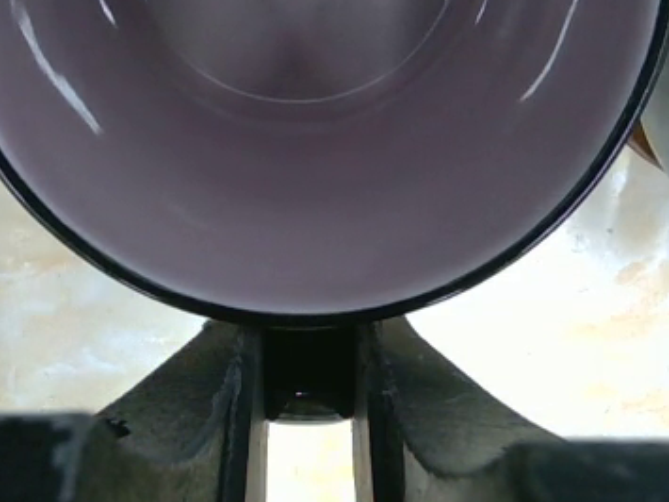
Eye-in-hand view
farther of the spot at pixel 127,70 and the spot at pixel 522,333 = spot at pixel 522,333
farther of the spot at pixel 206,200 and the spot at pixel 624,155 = spot at pixel 624,155
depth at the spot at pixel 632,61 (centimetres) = 9
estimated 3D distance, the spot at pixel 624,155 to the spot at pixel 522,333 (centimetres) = 6
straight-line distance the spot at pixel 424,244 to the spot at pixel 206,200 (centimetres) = 3
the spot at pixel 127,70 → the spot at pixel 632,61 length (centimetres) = 8
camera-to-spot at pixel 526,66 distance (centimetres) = 11
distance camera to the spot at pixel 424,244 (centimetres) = 10
